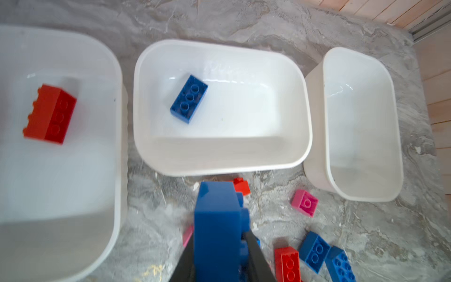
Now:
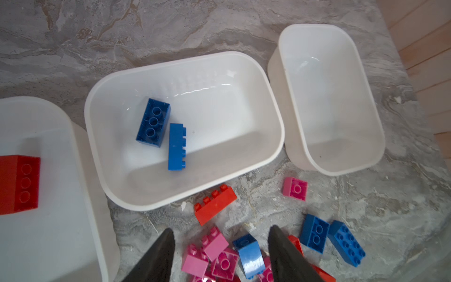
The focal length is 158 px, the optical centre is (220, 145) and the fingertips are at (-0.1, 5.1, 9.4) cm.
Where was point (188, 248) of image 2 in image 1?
[191, 227]
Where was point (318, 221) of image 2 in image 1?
[319, 241]
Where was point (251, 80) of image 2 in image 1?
[289, 88]
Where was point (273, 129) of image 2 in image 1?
[300, 138]
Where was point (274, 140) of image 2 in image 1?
[298, 148]
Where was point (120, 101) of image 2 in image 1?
[165, 69]
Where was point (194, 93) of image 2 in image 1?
[231, 84]
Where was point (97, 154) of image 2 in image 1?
[138, 109]
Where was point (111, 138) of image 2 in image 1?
[149, 101]
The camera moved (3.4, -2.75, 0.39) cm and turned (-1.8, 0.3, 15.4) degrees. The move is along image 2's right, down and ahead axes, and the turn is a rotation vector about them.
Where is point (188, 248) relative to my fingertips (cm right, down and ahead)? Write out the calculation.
Match in image 1: (191, 227)
Lens distortion: small
With the camera's turn undone = (191, 227) rotated by (1.8, -0.3, -15.4) degrees = (212, 226)
Disparity in x = 212 - 188 = 24 px
Pixels from centre = 212 - 220 = -8 px
Depth = (focal length × move right - pixels from centre × move ahead) / disparity = (158 × 3.4 - (-8) × 0.39) / 24 = (537.2 - (-3.12)) / 24 = 540.32 / 24 = 22.5 cm
Right of the camera ≈ -4.6 cm
Down from the camera ≈ 13.7 cm
From the fingertips = (right, down, depth) - fingertips = (-4.6, 13.7, 22.5) - (-0.1, 5.1, 9.4) = (-4.5, 8.6, 13.1) cm
Would closing now pinch that exact spot? no
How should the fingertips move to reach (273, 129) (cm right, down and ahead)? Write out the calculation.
Match in image 1: (300, 138)
Lens distortion: small
With the camera's turn undone = (300, 138) rotated by (1.8, -0.3, -15.4) degrees = (294, 112)
Disparity in x = 294 - 273 = 21 px
Pixels from centre = 294 - 220 = 74 px
Depth = (focal length × move right - pixels from centre × move ahead) / disparity = (158 × 3.4 - 74 × 0.39) / 21 = (537.2 - 28.86) / 21 = 508.34 / 21 = 24.2 cm
Right of the camera ≈ 8.1 cm
Down from the camera ≈ -2.2 cm
From the fingertips = (right, down, depth) - fingertips = (8.1, -2.2, 24.2) - (-0.1, 5.1, 9.4) = (8.2, -7.3, 14.8) cm
Would closing now pinch that exact spot? no
